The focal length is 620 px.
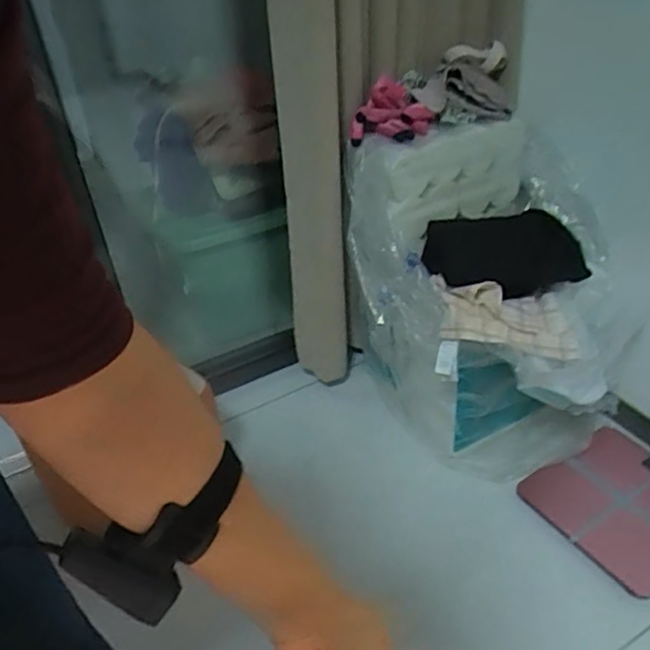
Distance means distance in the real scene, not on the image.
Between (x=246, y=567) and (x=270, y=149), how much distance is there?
1.01 meters

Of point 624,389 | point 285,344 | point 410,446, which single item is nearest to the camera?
point 624,389

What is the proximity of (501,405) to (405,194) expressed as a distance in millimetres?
426

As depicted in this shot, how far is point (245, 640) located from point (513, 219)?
877 mm

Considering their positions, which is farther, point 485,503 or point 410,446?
point 410,446

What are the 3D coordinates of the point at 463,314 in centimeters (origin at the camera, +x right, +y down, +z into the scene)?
(23.5, -1.8, 104.4)

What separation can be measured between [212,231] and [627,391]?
984 mm

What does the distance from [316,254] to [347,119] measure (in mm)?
292

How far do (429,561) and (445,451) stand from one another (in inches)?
9.80

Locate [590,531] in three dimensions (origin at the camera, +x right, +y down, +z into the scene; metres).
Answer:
(0.458, 0.357, 1.065)

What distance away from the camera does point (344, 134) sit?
119.8 centimetres

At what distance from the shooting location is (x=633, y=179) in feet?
3.31

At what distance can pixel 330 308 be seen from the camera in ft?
4.52

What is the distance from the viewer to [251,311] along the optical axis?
1.54m

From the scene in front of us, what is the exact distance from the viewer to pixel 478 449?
125.2 centimetres

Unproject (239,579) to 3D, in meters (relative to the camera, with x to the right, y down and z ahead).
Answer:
(-0.051, 0.153, 0.371)

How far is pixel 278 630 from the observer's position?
391mm

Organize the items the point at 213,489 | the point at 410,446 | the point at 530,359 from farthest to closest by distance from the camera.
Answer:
the point at 410,446, the point at 530,359, the point at 213,489

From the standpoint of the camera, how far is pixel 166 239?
1.59 metres

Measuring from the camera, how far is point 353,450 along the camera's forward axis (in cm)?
143.7

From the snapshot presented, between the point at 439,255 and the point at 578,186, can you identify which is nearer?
the point at 578,186

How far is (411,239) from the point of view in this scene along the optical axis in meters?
1.18

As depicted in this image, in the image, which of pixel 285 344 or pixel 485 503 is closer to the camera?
pixel 485 503
